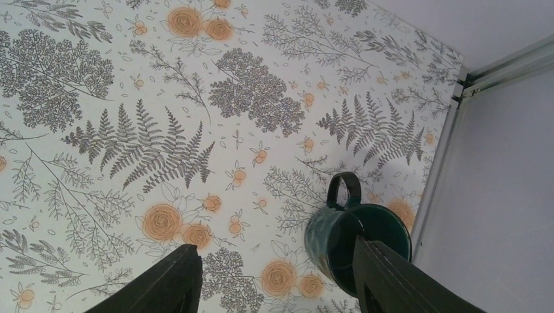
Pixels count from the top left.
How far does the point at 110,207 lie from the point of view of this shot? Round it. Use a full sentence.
The z-distance from the camera to the point at 110,207 is 30 cm.
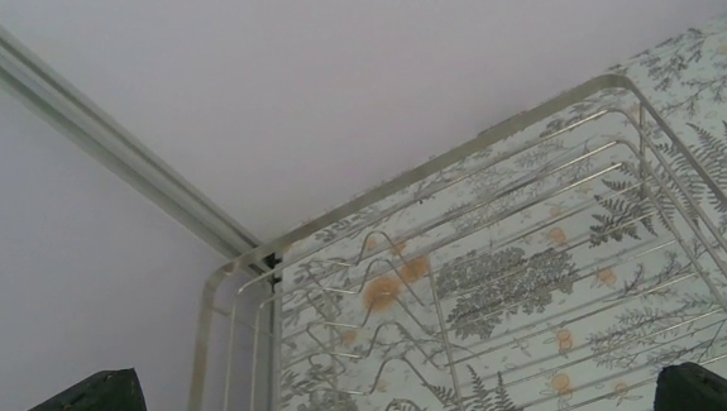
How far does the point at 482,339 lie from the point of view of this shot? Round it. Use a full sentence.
The z-distance from the camera to the point at 482,339 is 46 cm.
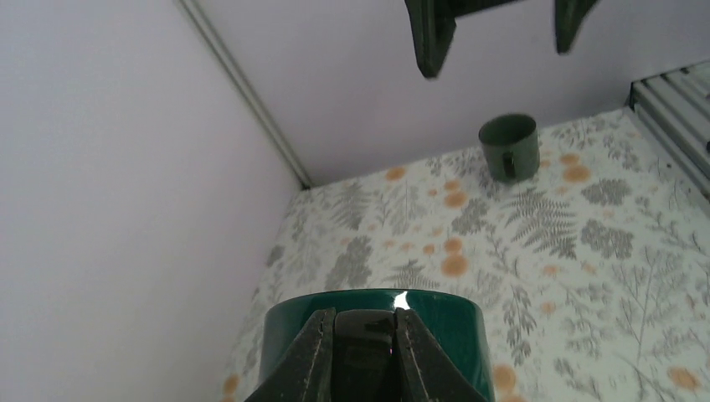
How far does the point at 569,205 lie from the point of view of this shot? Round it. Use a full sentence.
The z-distance from the camera to the point at 569,205 is 54 cm.
